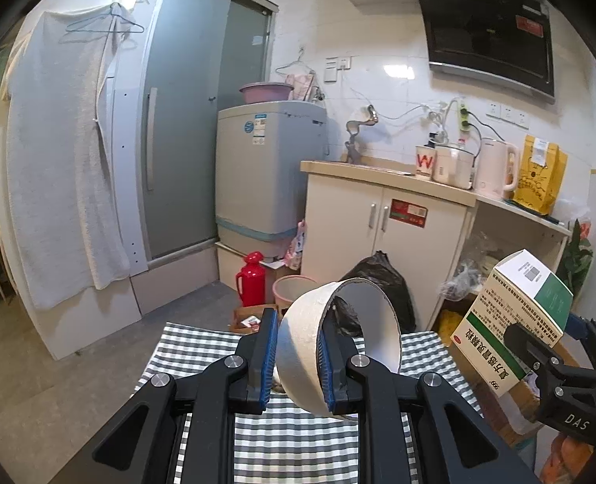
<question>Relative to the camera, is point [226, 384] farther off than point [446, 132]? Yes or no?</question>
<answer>No</answer>
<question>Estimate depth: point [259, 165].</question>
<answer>Approximately 1061 millimeters</answer>
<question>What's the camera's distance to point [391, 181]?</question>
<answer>Approximately 835 millimeters</answer>
